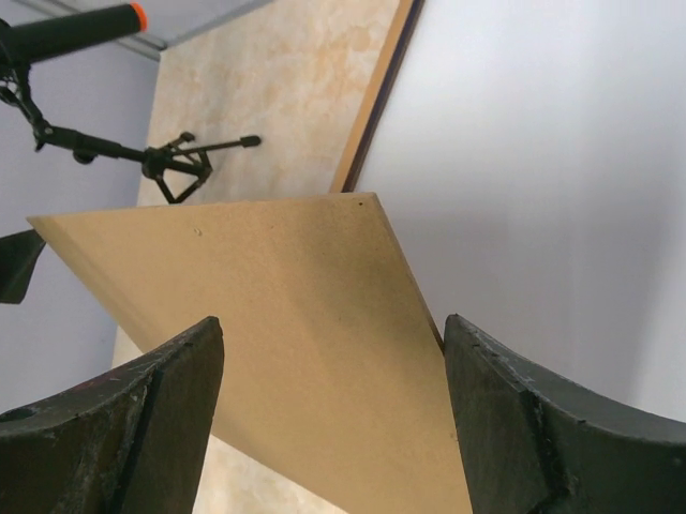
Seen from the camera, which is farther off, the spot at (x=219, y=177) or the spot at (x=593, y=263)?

The spot at (x=219, y=177).

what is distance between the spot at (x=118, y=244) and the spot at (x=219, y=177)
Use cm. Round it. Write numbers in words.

Thirty-one centimetres.

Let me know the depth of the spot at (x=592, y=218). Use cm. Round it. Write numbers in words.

Twenty-eight centimetres.

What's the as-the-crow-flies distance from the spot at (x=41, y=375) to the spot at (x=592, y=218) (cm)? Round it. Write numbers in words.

Eighty-one centimetres.

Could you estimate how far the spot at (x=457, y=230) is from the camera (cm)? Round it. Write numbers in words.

Thirty-five centimetres.

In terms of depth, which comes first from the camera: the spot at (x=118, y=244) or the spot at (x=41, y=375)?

The spot at (x=118, y=244).

